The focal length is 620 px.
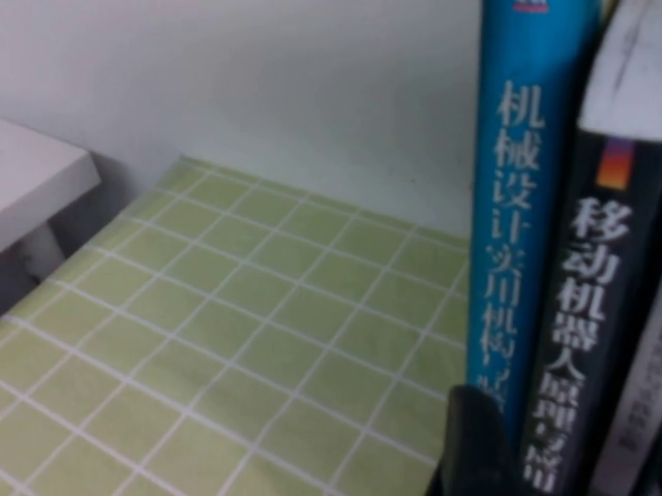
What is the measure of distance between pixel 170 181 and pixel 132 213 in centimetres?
4.7

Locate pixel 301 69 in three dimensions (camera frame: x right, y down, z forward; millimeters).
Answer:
(-15, -130, 438)

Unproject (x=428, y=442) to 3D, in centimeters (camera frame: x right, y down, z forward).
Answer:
(5.8, 10.2, 34.3)

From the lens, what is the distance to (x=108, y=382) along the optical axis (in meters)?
0.383

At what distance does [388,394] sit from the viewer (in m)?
0.366

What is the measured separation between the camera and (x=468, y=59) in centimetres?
36.8

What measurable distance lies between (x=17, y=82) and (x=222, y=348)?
16.07 inches

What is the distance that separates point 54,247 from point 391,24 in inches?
17.74

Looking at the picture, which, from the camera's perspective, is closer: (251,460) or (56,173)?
(251,460)

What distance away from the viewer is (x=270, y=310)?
41.9cm

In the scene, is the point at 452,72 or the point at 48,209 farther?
the point at 48,209

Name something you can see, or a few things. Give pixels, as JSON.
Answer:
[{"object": "book", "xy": [584, 342]}]

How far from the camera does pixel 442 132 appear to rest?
0.410 metres

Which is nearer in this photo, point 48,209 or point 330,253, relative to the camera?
point 330,253

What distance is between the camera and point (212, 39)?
18.25 inches

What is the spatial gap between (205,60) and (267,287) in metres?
0.185

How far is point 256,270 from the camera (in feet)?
1.468

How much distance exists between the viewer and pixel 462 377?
14.68 inches
